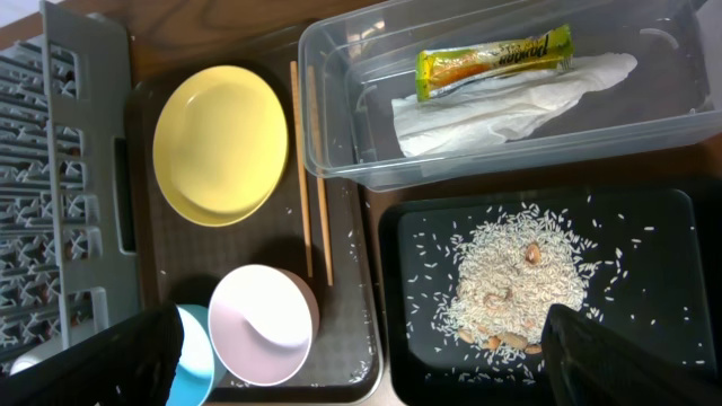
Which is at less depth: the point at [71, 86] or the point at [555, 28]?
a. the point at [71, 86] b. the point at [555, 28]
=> b
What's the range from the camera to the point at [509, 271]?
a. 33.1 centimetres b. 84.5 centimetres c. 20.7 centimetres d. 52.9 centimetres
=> a
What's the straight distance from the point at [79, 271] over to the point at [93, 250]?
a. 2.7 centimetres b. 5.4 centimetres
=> a
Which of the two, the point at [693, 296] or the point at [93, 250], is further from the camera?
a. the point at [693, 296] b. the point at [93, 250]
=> b
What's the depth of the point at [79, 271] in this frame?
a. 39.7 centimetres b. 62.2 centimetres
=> a
